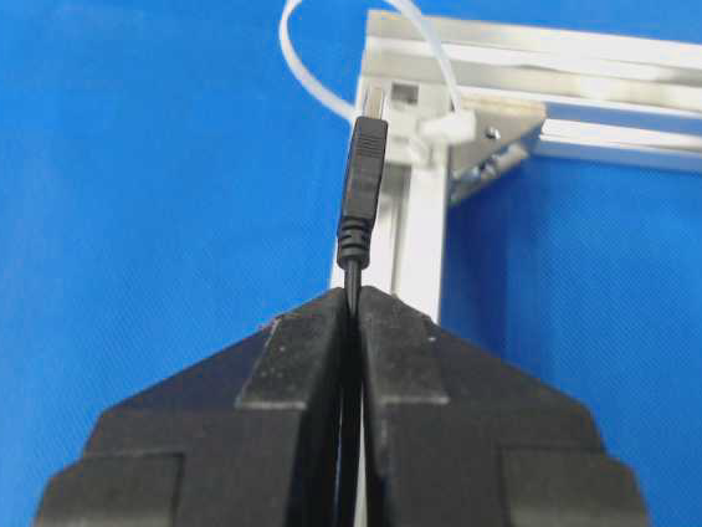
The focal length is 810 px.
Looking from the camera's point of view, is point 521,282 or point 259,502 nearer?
point 259,502

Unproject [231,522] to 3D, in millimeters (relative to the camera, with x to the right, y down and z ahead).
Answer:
(-11, 25, 77)

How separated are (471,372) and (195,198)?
165 mm

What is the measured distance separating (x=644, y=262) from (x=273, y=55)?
0.464ft

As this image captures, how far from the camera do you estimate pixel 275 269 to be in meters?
0.241

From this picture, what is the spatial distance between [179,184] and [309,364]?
15.7cm

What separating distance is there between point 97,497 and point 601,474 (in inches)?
1.93

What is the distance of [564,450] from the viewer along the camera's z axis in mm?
81

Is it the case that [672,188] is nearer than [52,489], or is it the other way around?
[52,489]

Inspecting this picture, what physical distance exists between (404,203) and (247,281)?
53mm

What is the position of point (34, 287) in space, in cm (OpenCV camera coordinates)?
(-9.2, 0.7, 23.6)

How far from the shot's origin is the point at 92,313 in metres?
0.233

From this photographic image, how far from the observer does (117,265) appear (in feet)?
0.788

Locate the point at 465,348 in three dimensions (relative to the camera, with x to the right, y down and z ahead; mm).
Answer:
(16, 12, 114)

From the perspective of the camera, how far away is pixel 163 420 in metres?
0.090

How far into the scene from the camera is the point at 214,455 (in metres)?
0.082

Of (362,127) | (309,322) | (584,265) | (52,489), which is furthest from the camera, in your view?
(584,265)

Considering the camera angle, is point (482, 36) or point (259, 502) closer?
point (259, 502)

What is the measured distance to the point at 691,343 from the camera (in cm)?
23.2

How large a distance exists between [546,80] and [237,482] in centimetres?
19.3

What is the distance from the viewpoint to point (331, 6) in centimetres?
29.4

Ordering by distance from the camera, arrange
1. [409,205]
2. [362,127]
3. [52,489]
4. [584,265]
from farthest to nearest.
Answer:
[584,265], [409,205], [362,127], [52,489]

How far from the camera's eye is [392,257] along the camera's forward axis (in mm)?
218
